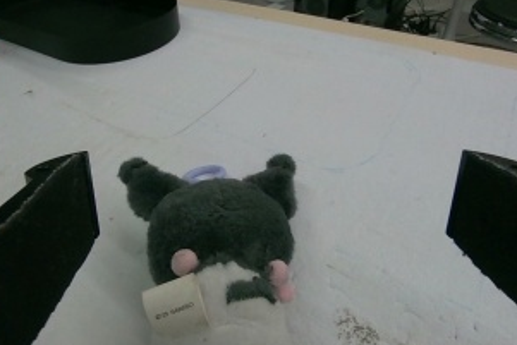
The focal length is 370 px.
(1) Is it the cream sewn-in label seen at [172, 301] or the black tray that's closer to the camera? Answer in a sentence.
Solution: The cream sewn-in label is nearer.
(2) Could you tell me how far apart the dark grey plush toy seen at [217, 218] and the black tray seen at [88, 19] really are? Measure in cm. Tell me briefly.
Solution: approx 41.5 cm
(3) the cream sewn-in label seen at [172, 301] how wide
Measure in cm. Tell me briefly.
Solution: Roughly 1.7 cm.
